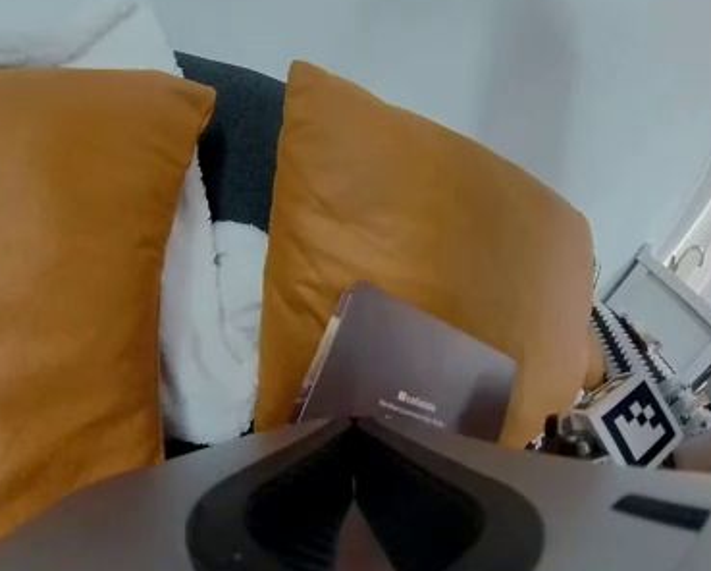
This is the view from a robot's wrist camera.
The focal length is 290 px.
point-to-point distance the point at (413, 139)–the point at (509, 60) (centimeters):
29.4
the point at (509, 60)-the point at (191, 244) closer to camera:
point at (191, 244)
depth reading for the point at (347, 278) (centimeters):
21.5
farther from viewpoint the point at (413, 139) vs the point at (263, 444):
point at (413, 139)
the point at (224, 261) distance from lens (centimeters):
25.9
